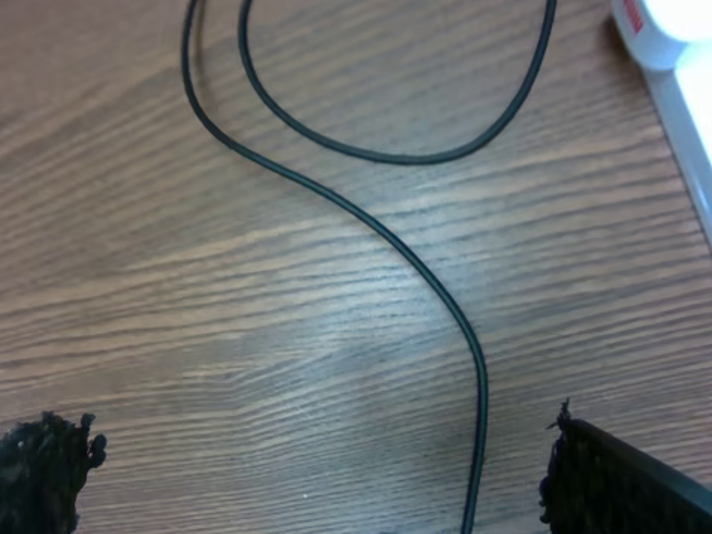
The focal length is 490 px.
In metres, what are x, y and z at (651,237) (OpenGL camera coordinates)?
(0.137, 0.014, -0.235)

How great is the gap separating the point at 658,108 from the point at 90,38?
324 millimetres

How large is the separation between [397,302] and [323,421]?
72 mm

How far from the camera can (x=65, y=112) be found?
0.958 feet

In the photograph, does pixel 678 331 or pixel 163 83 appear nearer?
pixel 678 331

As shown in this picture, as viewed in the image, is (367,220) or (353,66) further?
(353,66)

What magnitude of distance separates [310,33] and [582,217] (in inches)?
6.90

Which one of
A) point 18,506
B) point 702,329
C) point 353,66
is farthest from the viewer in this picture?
point 353,66

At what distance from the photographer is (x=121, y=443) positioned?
266 millimetres

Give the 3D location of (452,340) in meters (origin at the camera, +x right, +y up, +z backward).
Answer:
(0.047, -0.036, -0.244)

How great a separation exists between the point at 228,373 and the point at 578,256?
0.616ft

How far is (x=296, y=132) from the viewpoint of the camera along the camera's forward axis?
26.7 cm

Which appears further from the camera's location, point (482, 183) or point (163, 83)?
point (163, 83)

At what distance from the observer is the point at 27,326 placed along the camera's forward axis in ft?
0.925

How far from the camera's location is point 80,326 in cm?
27.7

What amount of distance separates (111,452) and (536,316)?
0.242 meters

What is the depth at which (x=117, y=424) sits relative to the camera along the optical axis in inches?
10.52

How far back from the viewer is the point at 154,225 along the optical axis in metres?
0.275

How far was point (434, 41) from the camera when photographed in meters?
0.260

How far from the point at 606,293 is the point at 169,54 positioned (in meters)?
0.274

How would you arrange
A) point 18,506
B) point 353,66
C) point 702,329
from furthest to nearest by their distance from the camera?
point 353,66 > point 702,329 > point 18,506

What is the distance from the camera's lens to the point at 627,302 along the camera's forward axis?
0.234 metres

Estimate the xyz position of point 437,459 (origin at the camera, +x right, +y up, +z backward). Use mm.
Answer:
(39, -94, -240)
